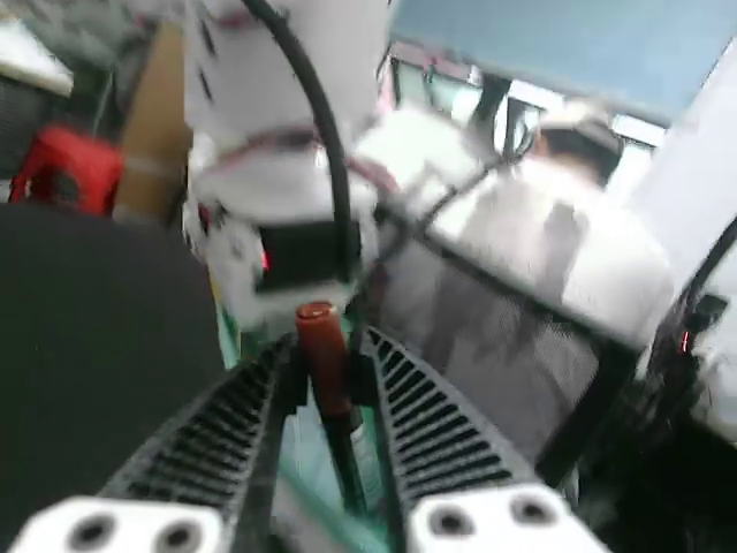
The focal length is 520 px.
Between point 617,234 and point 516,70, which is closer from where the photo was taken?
point 617,234

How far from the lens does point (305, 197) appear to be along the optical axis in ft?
0.50

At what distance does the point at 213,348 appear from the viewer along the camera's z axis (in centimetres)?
46.6

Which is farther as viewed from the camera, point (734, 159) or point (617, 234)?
point (734, 159)

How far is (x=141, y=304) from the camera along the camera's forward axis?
478mm

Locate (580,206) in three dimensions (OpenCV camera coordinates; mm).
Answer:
(314, -89, 753)

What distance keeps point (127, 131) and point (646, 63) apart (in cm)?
194.0

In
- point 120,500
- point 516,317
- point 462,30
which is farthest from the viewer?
point 462,30

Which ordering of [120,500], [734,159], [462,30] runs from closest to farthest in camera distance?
[120,500] → [734,159] → [462,30]

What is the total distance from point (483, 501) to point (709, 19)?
75.88 inches

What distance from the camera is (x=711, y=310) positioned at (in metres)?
1.11

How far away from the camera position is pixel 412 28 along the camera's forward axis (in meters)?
2.18

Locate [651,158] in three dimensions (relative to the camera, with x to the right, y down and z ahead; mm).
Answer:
(903, -343, 1639)

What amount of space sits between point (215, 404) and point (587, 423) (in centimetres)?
56.2

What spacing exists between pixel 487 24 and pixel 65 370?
200.9 cm

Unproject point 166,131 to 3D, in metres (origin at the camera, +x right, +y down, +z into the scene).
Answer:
(-0.842, -0.588, 2.260)

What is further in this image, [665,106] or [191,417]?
[665,106]

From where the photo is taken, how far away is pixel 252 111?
0.483 feet

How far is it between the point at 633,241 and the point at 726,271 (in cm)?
89.4

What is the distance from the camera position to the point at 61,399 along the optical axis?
1.106 ft

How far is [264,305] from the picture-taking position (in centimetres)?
16.2

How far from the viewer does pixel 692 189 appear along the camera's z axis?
61.63 inches

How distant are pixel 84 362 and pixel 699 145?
1738 millimetres
